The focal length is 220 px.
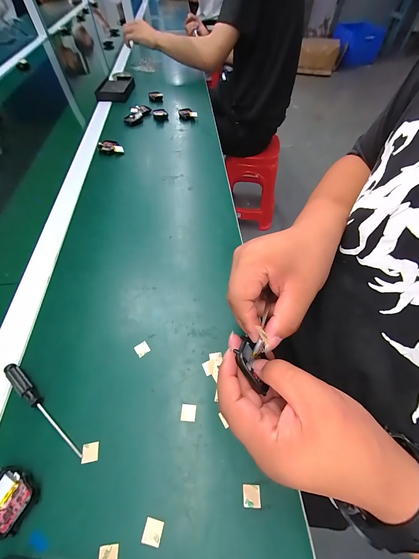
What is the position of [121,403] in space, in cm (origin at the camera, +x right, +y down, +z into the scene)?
(-9.7, 13.6, 24.7)

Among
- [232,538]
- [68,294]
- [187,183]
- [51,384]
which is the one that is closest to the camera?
[232,538]

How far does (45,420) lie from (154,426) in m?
0.114

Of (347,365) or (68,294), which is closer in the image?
(347,365)

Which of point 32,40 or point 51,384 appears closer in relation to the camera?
point 51,384

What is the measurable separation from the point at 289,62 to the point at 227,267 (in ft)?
3.194

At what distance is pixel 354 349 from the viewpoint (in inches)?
8.82

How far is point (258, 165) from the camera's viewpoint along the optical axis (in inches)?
44.08

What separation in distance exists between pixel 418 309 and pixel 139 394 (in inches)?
10.76

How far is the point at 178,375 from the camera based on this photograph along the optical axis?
26.2 centimetres

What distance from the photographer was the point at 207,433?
232 millimetres

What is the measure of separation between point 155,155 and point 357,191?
1.428 ft

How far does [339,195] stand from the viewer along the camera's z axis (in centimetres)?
26.3

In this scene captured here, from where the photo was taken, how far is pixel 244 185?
155.6 centimetres

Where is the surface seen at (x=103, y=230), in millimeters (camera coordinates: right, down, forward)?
(-185, -86, 391)

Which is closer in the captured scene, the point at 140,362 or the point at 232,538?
the point at 232,538

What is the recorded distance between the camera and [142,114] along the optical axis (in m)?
0.619

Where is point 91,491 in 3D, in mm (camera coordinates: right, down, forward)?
(-108, 194, 206)

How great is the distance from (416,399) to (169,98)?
1.007m

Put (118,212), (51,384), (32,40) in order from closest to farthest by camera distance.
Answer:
(51,384), (118,212), (32,40)

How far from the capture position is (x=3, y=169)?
1201 millimetres

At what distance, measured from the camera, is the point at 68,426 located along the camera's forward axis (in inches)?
9.20

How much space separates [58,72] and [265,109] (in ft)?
3.878
